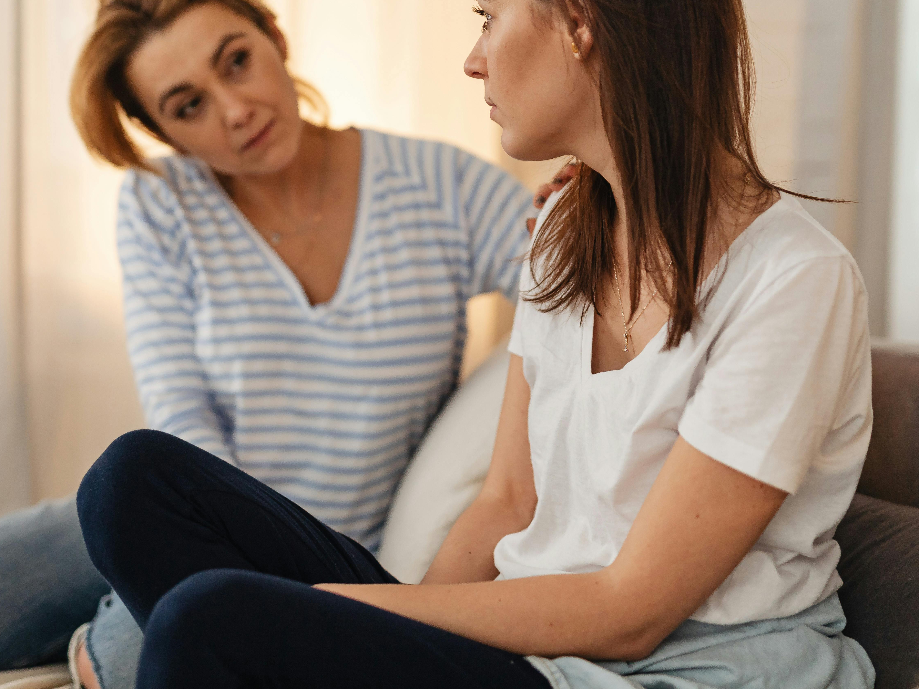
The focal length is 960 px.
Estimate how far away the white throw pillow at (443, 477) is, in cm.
130.1
